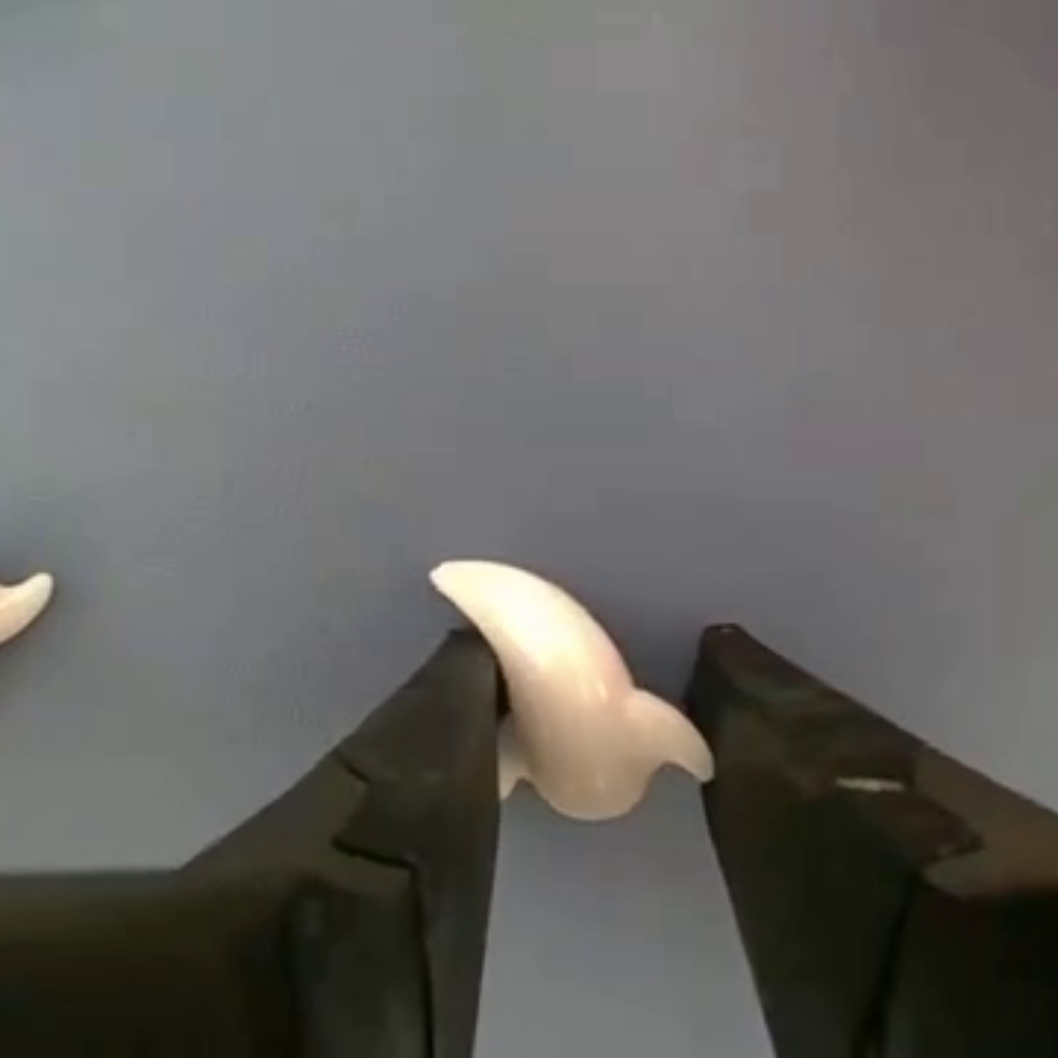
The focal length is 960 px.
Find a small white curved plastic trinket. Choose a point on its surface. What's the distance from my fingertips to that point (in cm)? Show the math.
Where the fingertips would meet: at (591, 694), depth ~ 10.9 cm
Small white curved plastic trinket: at (592, 733), depth ~ 9.6 cm
Ahead = object depth - fingertip depth = 9.6 - 10.9 = -1.3 cm
Right of the fingertips ~ -0.1 cm
Down from the fingertips ~ 0.2 cm
Distance = sqrt(ahead**2 + right**2 + down**2) = sqrt((-1.3)**2 + (-0.1)**2 + 0.2**2) = 1.3 cm
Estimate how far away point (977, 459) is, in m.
0.104
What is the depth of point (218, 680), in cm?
10.7
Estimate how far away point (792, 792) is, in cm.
7.7
